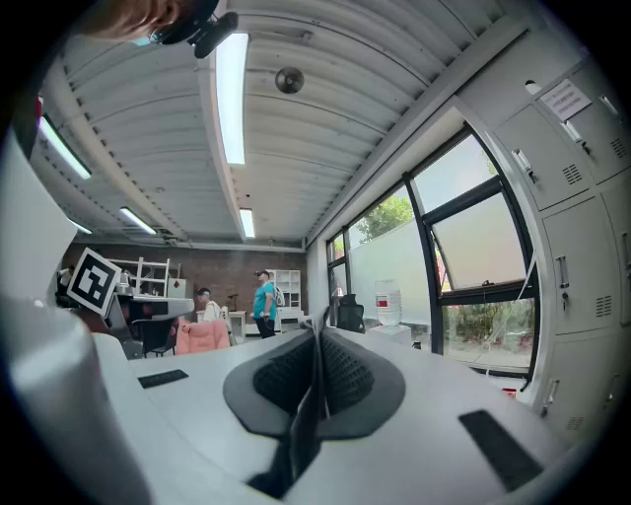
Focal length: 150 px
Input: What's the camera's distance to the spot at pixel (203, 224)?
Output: 3.52 meters
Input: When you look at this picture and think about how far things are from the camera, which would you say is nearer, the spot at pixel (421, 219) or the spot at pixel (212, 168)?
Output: the spot at pixel (421, 219)
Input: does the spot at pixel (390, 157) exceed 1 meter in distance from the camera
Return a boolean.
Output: true
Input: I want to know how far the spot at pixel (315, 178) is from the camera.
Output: 2.33 meters
